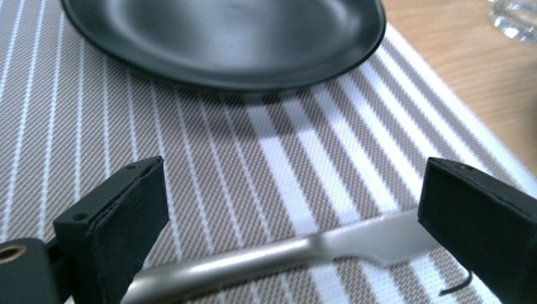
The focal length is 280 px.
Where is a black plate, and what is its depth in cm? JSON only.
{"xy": [222, 44], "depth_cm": 18.6}
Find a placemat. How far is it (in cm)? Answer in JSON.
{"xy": [295, 162], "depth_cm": 14.5}
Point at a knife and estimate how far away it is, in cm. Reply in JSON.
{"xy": [388, 238], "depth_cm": 12.6}
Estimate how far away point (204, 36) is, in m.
0.187
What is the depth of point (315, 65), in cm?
17.7
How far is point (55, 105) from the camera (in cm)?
14.6
